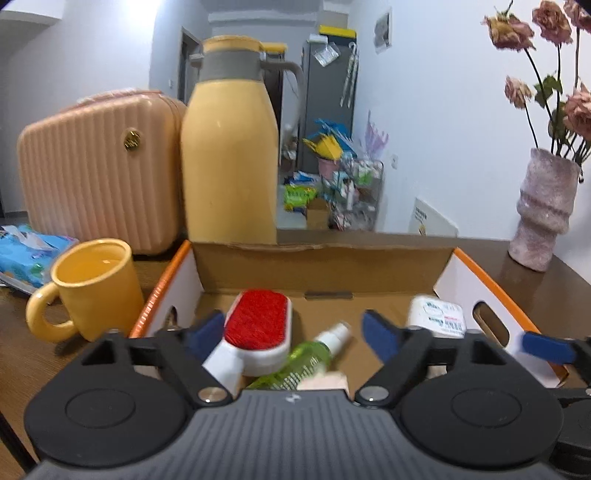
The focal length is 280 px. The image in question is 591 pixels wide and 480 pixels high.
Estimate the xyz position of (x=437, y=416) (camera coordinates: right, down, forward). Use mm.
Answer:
(32, 38, 47)

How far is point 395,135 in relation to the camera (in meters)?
1.653

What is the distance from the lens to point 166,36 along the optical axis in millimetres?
1996

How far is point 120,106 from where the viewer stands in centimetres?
26.7

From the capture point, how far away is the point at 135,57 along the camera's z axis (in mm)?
1789

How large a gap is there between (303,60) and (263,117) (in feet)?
8.876

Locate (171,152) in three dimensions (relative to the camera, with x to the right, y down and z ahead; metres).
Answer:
(-0.161, -0.123, 0.323)

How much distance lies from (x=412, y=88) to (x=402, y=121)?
0.243 metres

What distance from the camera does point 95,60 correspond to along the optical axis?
170.2 centimetres

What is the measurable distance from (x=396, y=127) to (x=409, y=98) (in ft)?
0.801

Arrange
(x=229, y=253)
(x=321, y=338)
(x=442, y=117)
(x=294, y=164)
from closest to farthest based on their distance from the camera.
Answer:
(x=321, y=338) < (x=229, y=253) < (x=442, y=117) < (x=294, y=164)

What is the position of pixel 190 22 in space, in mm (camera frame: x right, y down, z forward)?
(-1339, -2882, 2485)

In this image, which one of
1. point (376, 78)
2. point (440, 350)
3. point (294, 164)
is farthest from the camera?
point (294, 164)

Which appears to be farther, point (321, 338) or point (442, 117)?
point (442, 117)

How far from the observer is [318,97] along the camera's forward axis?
255.1 centimetres

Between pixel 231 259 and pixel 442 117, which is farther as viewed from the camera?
pixel 442 117

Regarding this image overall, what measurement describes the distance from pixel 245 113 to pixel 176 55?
318.2cm

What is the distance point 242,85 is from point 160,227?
0.719 feet

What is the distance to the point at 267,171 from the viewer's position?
0.364 meters

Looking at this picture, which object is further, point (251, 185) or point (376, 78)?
point (376, 78)

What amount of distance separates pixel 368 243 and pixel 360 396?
43.7cm

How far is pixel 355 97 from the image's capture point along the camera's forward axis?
254.0 centimetres

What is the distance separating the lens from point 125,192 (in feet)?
1.048
